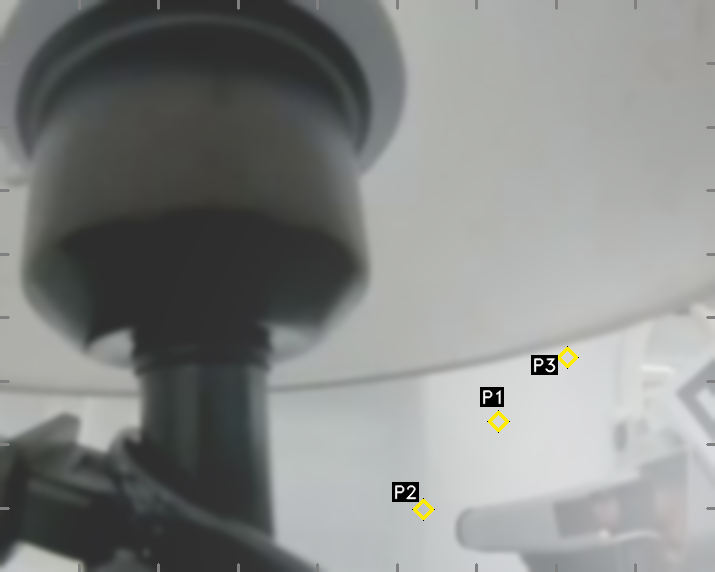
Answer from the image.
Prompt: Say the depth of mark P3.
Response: About 49.9 inches.

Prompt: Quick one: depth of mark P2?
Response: About 32.4 inches.

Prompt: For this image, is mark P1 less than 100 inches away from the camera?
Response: Yes.

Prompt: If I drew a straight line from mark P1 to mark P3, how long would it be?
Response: About 12.5 inches.

